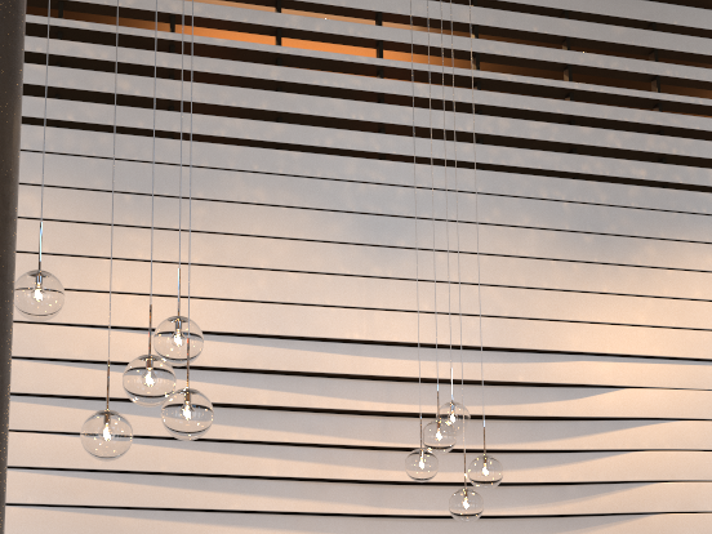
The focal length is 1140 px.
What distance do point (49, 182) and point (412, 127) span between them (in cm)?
204

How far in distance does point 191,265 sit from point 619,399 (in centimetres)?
253

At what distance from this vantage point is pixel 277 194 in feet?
20.4

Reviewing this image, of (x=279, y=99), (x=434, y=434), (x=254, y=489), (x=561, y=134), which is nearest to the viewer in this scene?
(x=434, y=434)

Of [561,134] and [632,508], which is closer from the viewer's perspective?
[632,508]

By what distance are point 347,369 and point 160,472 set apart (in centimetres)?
113

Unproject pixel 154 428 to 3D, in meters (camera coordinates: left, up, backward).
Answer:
(1.04, -0.83, -5.78)

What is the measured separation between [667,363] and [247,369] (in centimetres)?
247

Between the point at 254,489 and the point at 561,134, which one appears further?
the point at 561,134

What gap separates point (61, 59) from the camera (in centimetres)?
620

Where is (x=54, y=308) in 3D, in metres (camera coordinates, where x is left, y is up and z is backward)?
(0.98, -0.14, -3.74)

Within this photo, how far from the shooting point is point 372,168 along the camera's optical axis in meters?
6.43

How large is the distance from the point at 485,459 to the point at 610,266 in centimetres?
184

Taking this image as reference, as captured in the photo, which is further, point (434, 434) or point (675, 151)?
point (675, 151)

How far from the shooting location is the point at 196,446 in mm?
5868

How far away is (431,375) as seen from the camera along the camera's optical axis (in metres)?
6.22

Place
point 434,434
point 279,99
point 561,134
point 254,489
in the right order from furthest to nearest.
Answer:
1. point 561,134
2. point 279,99
3. point 254,489
4. point 434,434

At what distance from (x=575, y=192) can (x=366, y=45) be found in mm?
1486

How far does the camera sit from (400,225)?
6.37 meters

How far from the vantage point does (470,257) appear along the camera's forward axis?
21.1ft

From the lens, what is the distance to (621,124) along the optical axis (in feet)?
23.1

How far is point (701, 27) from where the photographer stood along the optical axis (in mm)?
7417

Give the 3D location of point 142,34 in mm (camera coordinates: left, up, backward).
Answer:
(1145, 1234, -6331)
